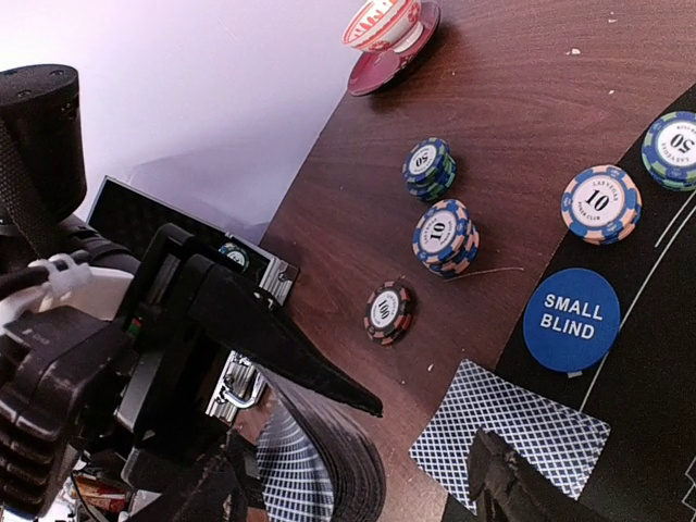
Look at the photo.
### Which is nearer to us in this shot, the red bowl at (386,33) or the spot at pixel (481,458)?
the spot at pixel (481,458)

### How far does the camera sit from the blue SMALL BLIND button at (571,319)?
5.7 inches

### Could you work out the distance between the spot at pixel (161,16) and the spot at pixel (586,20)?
20.7 inches

